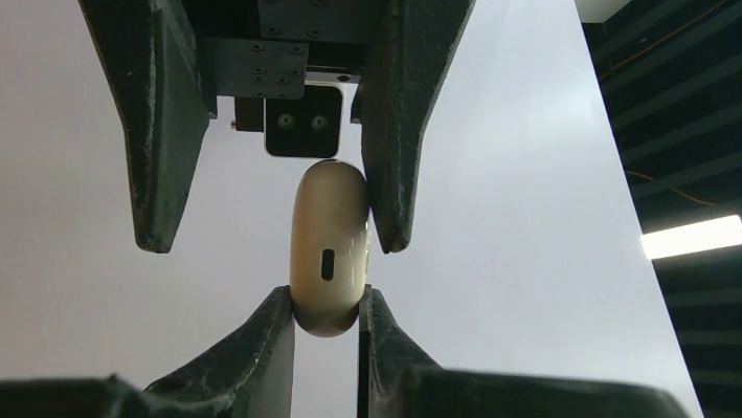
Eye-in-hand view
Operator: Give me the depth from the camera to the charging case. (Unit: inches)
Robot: 5
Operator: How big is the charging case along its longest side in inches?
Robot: 2
